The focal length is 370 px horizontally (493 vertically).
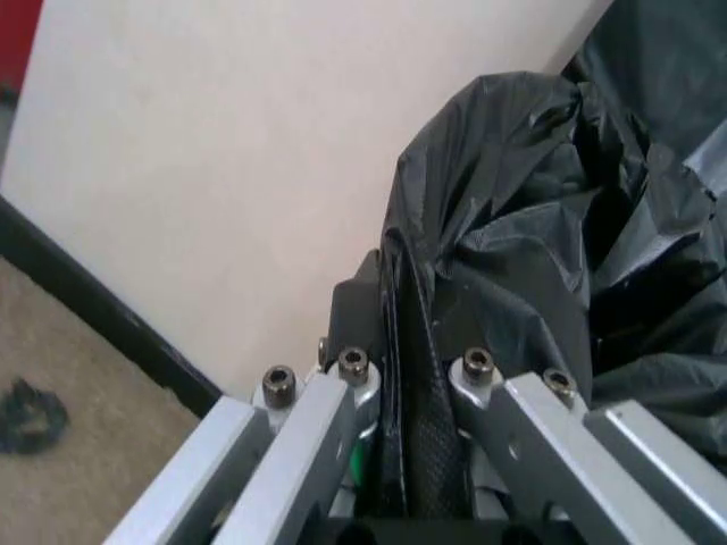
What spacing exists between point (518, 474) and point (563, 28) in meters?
0.328

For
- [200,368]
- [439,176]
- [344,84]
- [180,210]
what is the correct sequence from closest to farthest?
[439,176] < [344,84] < [180,210] < [200,368]

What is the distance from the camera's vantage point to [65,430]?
1.305ft

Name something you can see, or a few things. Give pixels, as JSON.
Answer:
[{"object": "bag", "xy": [533, 226]}]

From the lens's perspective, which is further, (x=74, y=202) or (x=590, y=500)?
(x=74, y=202)

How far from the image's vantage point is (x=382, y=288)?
11.7 centimetres

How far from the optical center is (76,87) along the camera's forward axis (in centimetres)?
38.2

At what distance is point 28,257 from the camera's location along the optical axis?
44.9cm

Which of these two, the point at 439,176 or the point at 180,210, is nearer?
the point at 439,176

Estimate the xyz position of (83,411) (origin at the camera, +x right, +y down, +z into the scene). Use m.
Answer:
(-0.321, 0.119, 0.418)

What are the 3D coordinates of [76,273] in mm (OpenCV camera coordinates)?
(-357, -1, 454)

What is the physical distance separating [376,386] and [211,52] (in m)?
0.353

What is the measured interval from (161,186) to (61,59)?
0.428 feet

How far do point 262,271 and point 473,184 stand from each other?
1.087 ft

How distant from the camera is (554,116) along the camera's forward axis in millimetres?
155

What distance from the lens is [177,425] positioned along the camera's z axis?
0.485 m

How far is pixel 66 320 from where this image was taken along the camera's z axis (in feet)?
1.501

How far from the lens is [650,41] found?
0.266 meters
